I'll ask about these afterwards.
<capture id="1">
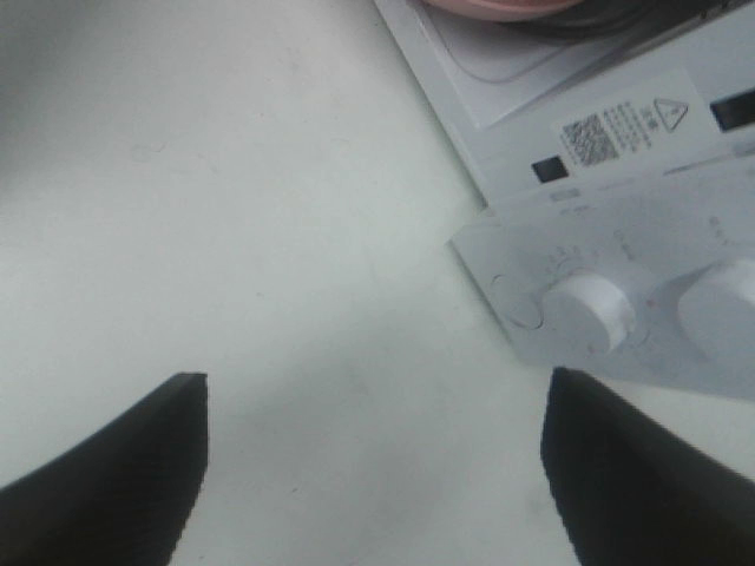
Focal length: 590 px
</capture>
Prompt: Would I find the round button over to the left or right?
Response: right

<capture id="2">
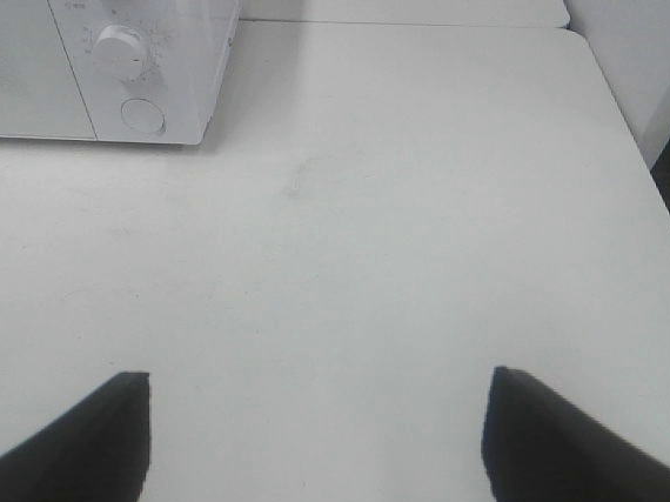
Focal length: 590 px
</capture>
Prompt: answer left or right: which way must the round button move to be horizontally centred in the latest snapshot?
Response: right

